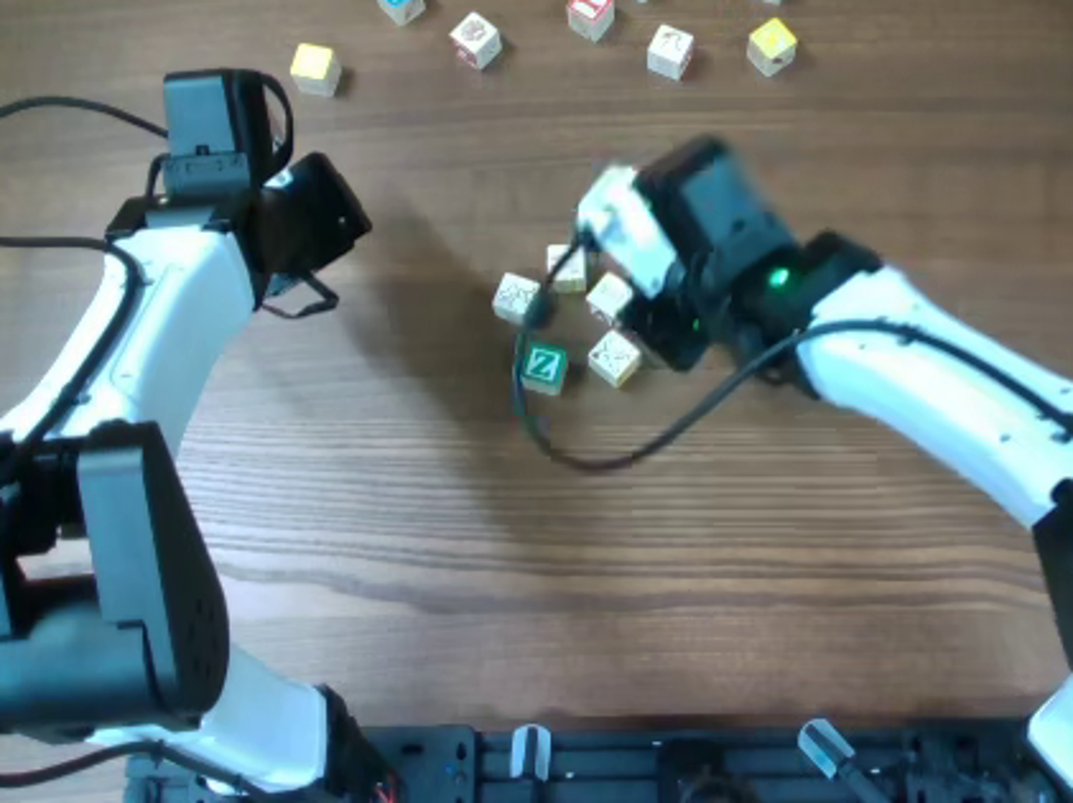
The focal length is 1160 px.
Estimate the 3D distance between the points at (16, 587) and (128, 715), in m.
0.070
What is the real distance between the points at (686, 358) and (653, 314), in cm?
3.8
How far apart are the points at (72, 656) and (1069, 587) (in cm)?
38.9
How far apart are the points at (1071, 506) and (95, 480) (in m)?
0.374
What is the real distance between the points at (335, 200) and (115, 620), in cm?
40.5
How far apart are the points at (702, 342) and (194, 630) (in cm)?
40.2
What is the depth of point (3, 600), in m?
0.452
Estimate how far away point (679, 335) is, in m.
0.780
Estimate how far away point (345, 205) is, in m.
0.807
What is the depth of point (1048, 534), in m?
0.438
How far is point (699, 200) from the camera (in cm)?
64.5
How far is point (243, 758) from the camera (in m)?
0.598
